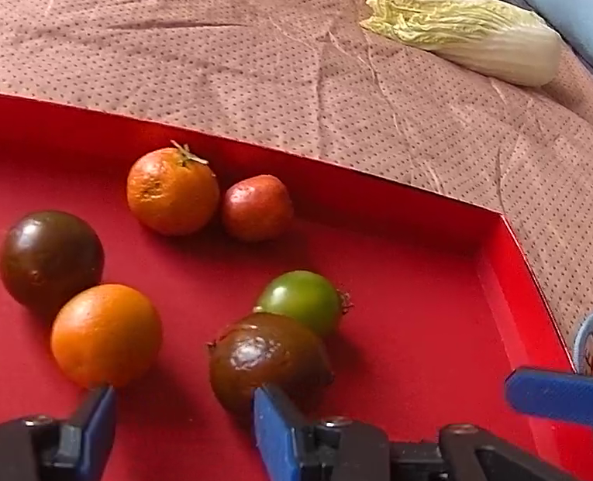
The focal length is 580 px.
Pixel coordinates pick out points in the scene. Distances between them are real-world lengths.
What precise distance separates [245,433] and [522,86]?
0.486 meters

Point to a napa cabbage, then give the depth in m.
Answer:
(463, 26), 0.500 m

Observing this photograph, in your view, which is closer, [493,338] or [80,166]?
[80,166]

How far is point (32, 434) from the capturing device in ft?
0.305

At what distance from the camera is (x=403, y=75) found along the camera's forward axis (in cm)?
45.9

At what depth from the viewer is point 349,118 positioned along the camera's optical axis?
380 mm

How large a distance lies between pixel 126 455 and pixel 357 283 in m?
0.136

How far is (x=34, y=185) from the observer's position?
9.13 inches

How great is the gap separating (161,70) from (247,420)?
0.244 metres

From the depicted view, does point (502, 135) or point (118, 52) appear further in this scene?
point (502, 135)

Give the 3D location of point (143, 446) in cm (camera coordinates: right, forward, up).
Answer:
(-4.8, 17.3, -6.7)

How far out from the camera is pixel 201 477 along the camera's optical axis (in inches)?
6.84

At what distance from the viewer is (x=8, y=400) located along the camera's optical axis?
6.42 inches

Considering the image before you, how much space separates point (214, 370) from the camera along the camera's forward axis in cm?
17.9

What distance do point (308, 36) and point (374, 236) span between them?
0.227 meters

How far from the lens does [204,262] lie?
0.240 m

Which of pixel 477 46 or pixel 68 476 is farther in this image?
pixel 477 46

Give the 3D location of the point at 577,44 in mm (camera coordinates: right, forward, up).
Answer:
(436, 760, 290)
